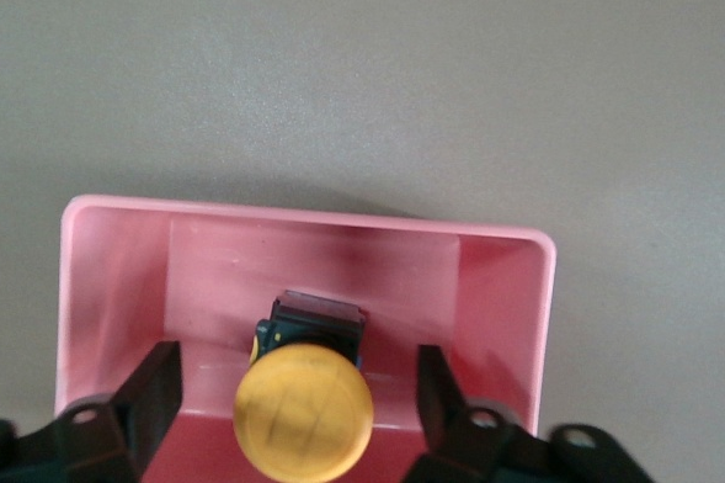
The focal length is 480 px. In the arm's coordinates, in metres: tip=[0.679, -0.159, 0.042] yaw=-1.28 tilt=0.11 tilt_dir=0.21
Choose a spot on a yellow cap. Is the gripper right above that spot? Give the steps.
Yellow cap: at (302, 420)
Spot straight below the gripper: (302, 362)
Gap right in the picture ≈ 0.002 m
Gap up in the picture ≈ -0.001 m
Picture right, in the arm's axes = (cos(yaw), sin(yaw)) = (cos(-1.28), sin(-1.28)) = (0.287, -0.958)
Picture up, in the arm's axes = (-sin(yaw), cos(yaw)) = (0.958, 0.287)
Move = gap right × picture right + gap up × picture up = 0.002 × (0.287, -0.958) + (-0.001) × (0.958, 0.287) = (0.000, -0.002) m
Target = tip + move = (0.679, -0.159) + (0.000, -0.002) = (0.679, -0.161) m
Distance to move = √(0.000² + (-0.002)²) = 0.002 m
Lined up (within 0.02 m)? 0.002 < 0.02, so yes
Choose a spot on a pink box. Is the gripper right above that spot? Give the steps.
Pink box: at (154, 270)
Spot straight below the gripper: (302, 362)
Gap right in the picture ≈ -0.061 m
Gap up in the picture ≈ 0.028 m
Picture right, in the arm's axes = (cos(yaw), sin(yaw)) = (cos(-1.28), sin(-1.28)) = (0.287, -0.958)
Picture up, in the arm's axes = (-sin(yaw), cos(yaw)) = (0.958, 0.287)
Move = gap right × picture right + gap up × picture up = -0.061 × (0.287, -0.958) + 0.028 × (0.958, 0.287) = (0.009, 0.066) m
Target = tip + move = (0.679, -0.159) + (0.009, 0.066) = (0.688, -0.093) m
Distance to move = √(0.009² + 0.066²) = 0.067 m
Lined up (within 0.02 m)? 0.067 ≥ 0.02, so no
